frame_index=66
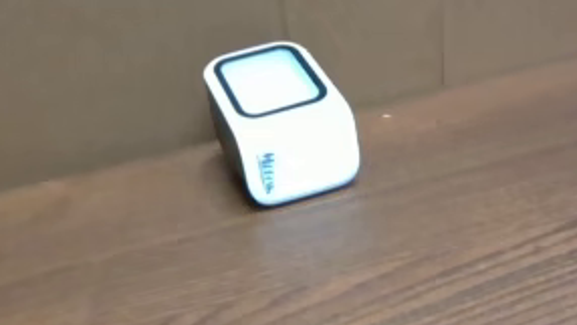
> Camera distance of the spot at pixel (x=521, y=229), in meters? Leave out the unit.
0.440
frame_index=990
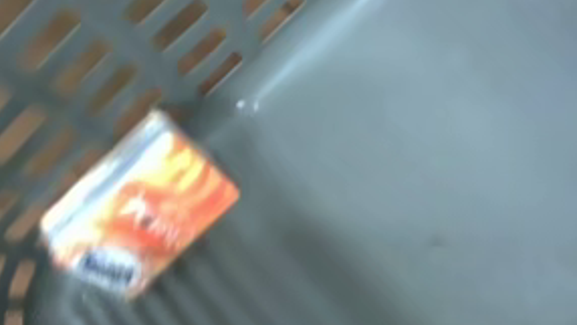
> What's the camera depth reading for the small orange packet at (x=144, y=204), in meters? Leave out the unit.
0.270
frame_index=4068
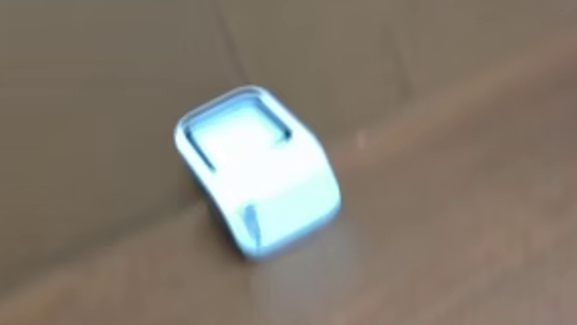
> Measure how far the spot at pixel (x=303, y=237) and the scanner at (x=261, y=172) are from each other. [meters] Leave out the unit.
0.061
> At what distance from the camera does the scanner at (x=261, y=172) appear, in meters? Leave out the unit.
0.494
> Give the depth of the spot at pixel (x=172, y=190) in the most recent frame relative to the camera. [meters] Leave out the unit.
0.640
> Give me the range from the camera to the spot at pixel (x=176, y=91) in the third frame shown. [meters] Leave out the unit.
0.611
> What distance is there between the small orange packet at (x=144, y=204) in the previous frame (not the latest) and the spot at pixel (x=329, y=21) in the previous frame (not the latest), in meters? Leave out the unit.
0.123
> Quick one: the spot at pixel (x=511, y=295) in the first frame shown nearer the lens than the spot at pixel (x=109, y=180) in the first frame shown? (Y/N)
Y
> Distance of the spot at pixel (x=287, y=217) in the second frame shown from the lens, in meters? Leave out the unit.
0.303
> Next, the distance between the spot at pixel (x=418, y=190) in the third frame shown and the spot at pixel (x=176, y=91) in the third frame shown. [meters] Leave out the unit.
0.239
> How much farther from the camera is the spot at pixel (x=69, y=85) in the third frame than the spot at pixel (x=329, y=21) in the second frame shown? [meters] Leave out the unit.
0.263
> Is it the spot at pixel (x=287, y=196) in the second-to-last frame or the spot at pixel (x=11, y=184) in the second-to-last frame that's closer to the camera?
spot at pixel (x=11, y=184) in the second-to-last frame
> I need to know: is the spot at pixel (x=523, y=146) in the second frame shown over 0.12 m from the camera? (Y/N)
Y
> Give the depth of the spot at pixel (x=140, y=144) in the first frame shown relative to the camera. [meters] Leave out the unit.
0.632
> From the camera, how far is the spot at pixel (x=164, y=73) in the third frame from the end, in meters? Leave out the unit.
0.611
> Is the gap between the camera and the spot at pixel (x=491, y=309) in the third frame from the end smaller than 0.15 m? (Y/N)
N
